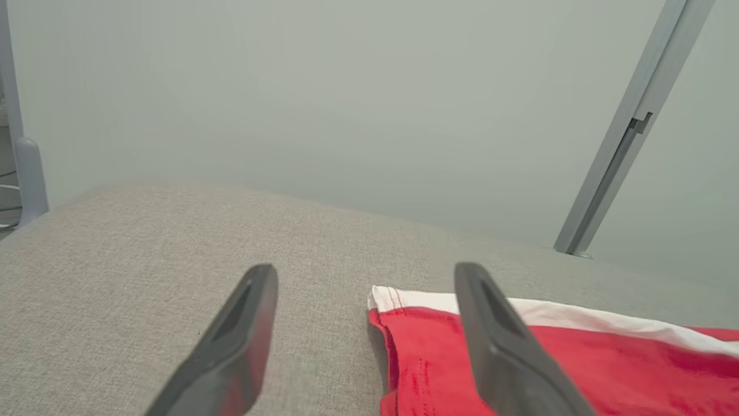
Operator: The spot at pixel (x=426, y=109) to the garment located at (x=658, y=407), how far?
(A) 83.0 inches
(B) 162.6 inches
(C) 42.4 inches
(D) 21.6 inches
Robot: (D)
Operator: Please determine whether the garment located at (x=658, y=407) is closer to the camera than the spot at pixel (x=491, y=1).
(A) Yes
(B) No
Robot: (A)
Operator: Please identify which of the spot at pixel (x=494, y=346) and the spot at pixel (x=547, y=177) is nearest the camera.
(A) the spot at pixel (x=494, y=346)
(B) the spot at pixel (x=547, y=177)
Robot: (A)
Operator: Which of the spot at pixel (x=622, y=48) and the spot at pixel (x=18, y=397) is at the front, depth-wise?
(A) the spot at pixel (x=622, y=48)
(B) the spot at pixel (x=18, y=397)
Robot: (B)
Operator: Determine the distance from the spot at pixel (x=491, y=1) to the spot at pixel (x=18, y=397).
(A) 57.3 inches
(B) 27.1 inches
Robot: (B)
